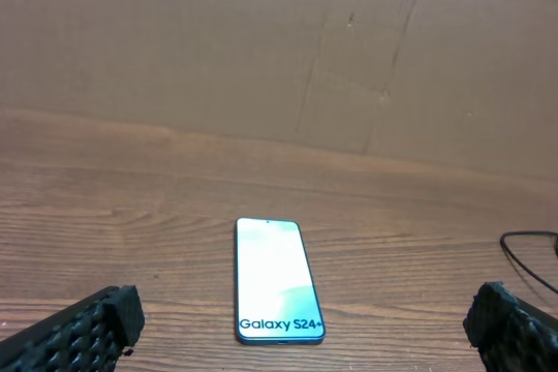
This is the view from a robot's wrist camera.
To get my fingers lined up with the phone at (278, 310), which way and how far do I move sideways?
Answer: 1.2 centimeters to the left
How far in front of the tool tip does the phone sit along the tool axis, ignoring sideways offset?
A: 14.2 centimeters
B: 8.6 centimeters
Answer: A
What's the image-vertical offset of the phone from the gripper's line in the wrist camera?
A: 15.0 centimeters down
B: 15.0 centimeters up
Answer: A
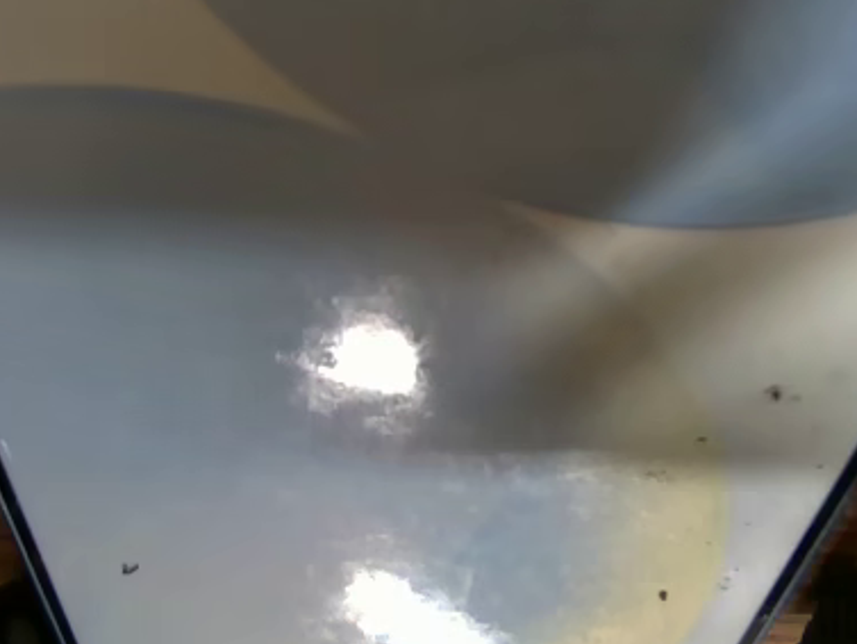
To get my fingers lined up with the phone, which way and how far do I move sideways?
Answer: 0.3 centimeters to the right
What's the image-vertical offset of the phone from the gripper's line in the wrist camera?
A: 5.4 centimeters up
B: 5.4 centimeters down
Answer: A
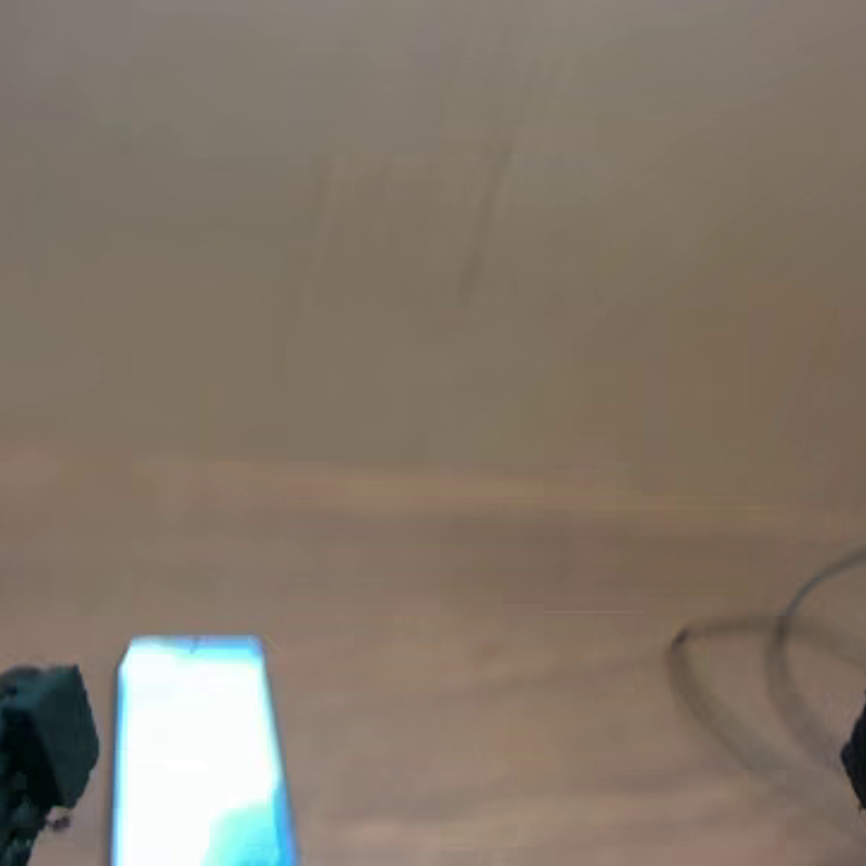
To get my fingers lined up with the phone, which way and how far do I move sideways?
A: 11.0 centimeters to the left
B: 11.0 centimeters to the right
Answer: A
What's the image-vertical offset of the phone from the gripper's line in the wrist camera?
A: 23.9 centimeters up
B: 23.9 centimeters down
Answer: B
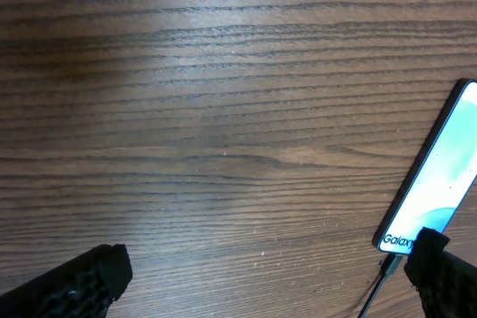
To get my fingers lined up with the phone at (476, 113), which way and how far do I move sideways?
A: 17.6 centimeters to the right
B: 17.6 centimeters to the left
Answer: A
What's the image-vertical offset of the phone from the gripper's line in the wrist camera?
Answer: 0.5 centimeters up
